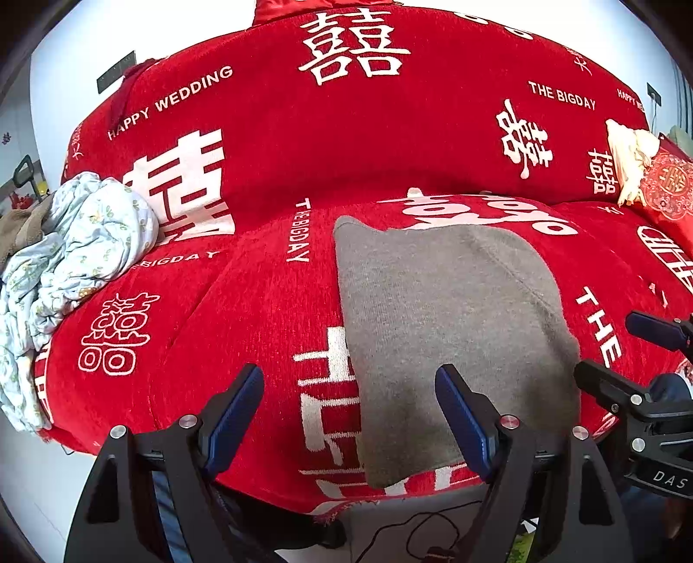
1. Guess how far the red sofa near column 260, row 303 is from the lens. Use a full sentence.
Relative to the camera, the red sofa near column 260, row 303 sits at a depth of 0.30 metres.
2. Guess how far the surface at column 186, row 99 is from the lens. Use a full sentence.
Relative to the camera, the surface at column 186, row 99 sits at a depth of 0.46 metres.
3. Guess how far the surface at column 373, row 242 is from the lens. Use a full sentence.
Relative to the camera, the surface at column 373, row 242 sits at a depth of 0.27 metres.
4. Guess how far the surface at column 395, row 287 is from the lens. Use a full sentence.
Relative to the camera, the surface at column 395, row 287 sits at a depth of 0.21 metres.
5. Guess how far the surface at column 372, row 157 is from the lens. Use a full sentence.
Relative to the camera, the surface at column 372, row 157 sits at a depth of 0.51 metres.
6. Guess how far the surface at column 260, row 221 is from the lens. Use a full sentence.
Relative to the camera, the surface at column 260, row 221 sits at a depth of 0.60 metres.
